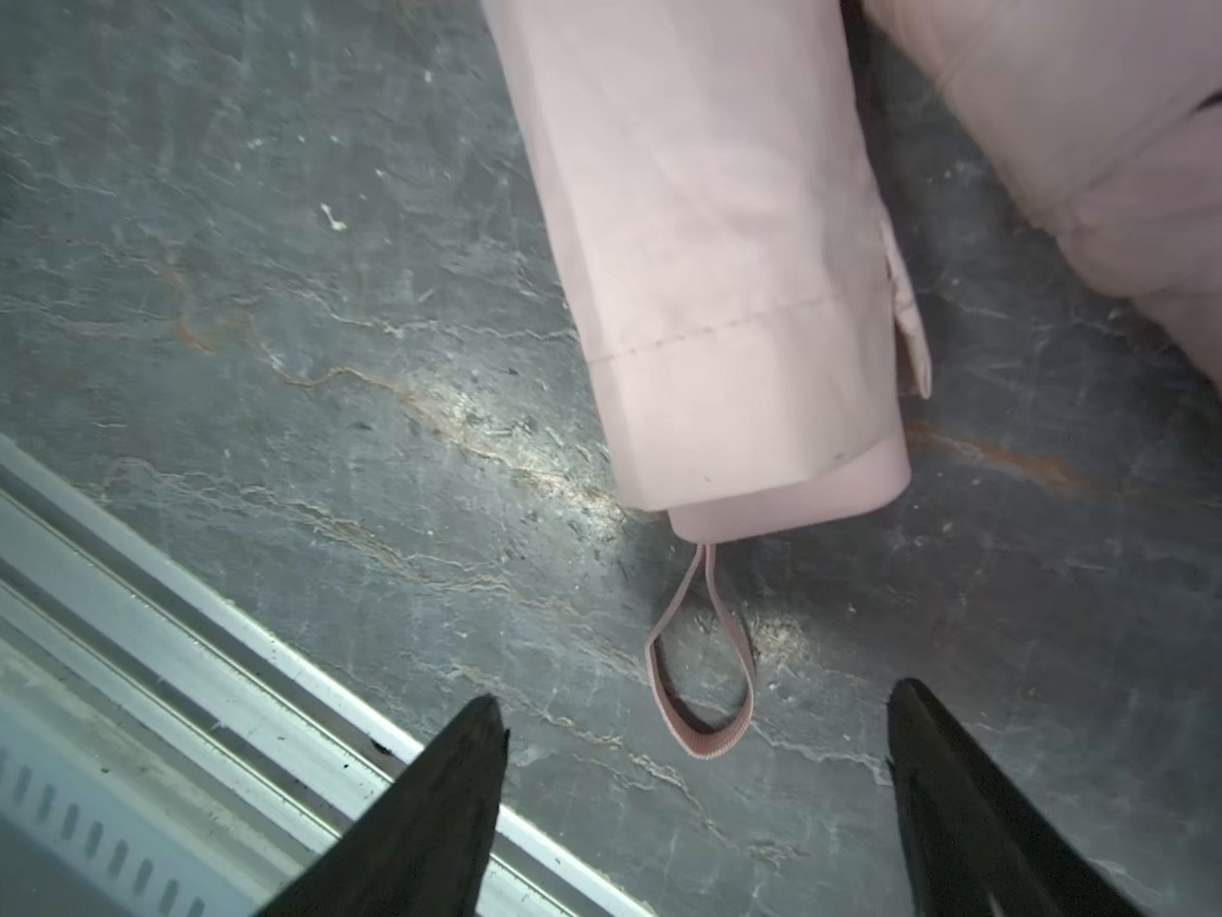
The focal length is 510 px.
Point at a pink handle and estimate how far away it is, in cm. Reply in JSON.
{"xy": [706, 746], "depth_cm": 14.3}
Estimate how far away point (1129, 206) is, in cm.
8.3
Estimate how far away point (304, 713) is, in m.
0.17
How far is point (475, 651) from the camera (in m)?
0.15
